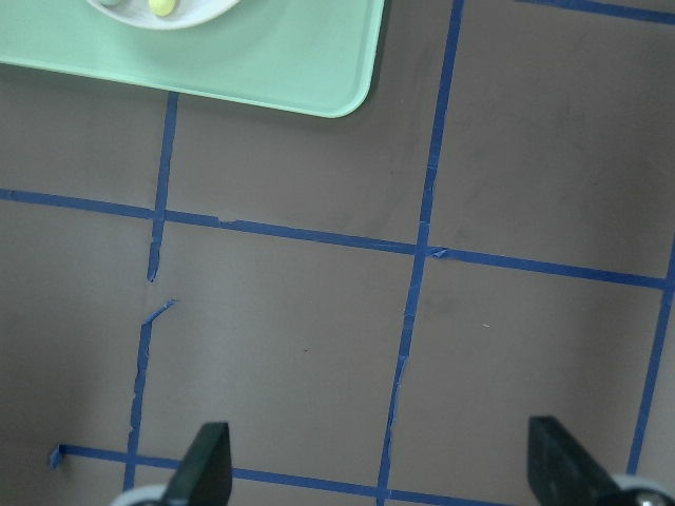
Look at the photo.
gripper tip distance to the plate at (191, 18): 405 millimetres
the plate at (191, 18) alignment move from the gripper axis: 145 millimetres left; 237 millimetres up
